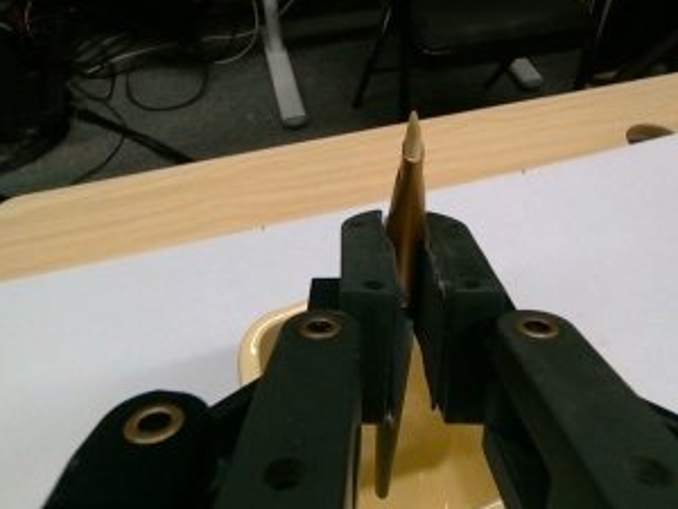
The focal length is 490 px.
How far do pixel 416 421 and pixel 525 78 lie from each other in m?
1.443

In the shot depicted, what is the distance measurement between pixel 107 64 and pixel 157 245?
146.6cm

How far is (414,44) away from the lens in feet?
3.050

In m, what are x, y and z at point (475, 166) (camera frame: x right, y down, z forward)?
(0.113, -0.072, 0.396)

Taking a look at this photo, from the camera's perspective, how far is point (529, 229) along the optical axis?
328mm

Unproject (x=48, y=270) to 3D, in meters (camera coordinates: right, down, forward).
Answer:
(-0.199, 0.011, 0.345)

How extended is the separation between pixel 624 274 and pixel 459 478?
17.6 centimetres

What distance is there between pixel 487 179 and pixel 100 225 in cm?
28.8

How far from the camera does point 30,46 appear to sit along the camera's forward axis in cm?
141.5

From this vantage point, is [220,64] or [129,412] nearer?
[129,412]

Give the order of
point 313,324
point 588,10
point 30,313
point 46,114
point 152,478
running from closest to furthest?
point 152,478
point 313,324
point 30,313
point 588,10
point 46,114

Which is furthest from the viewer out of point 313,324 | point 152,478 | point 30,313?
point 30,313

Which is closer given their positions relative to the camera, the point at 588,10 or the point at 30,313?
the point at 30,313

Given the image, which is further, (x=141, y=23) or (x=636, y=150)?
(x=141, y=23)

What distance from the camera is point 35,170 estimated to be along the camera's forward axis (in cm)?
131.0

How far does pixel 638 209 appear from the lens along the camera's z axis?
0.337 m

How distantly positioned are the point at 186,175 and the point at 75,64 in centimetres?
145.1

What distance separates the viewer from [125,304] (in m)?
0.304

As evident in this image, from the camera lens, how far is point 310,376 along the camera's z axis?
2.58 inches

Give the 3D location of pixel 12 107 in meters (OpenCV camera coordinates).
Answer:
(-0.831, -0.375, 1.287)

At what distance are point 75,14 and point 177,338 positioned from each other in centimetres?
182.7

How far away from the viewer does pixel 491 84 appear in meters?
1.432

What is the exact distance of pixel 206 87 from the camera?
151.4cm
